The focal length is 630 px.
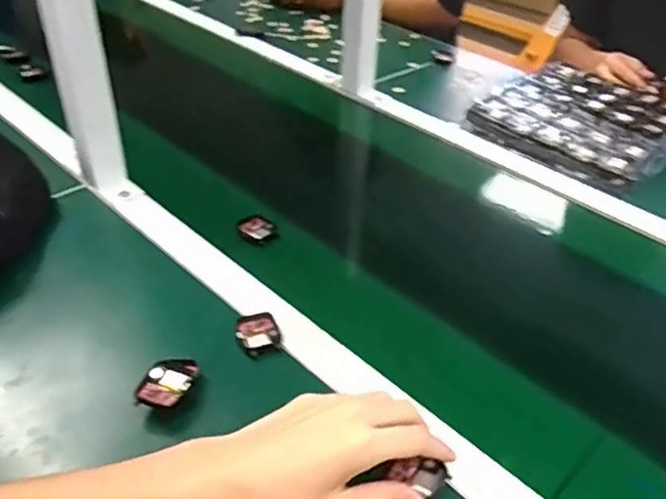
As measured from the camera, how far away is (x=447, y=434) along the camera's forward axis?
0.467 meters

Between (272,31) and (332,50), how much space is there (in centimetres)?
16.8

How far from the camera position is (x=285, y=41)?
1234mm

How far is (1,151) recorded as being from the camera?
767mm

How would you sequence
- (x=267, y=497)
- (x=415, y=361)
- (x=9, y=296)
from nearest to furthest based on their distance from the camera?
1. (x=267, y=497)
2. (x=9, y=296)
3. (x=415, y=361)

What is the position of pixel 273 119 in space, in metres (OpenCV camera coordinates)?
(-0.103, -0.230, 1.108)

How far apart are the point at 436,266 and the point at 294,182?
0.307 metres

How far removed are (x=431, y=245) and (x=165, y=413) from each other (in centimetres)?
69.8

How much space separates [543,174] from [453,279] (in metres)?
0.302

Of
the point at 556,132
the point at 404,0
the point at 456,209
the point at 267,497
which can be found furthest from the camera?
the point at 404,0

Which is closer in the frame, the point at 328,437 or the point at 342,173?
the point at 328,437

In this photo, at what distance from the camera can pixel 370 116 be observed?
1.096 m

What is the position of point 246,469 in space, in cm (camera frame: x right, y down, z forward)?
(-5.4, 13.8, 39.6)

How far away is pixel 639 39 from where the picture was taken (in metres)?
1.145

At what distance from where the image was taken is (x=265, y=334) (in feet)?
1.884

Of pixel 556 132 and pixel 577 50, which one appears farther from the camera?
pixel 577 50

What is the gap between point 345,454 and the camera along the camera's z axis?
15.78 inches

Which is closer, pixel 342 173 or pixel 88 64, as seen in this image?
pixel 88 64

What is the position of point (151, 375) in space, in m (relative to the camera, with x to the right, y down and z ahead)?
(-0.149, 0.104, 0.523)

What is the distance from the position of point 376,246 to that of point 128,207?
1.796 ft

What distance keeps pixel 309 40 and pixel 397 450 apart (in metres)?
0.963

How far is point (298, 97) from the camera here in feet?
3.556

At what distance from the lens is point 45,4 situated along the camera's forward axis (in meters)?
0.575
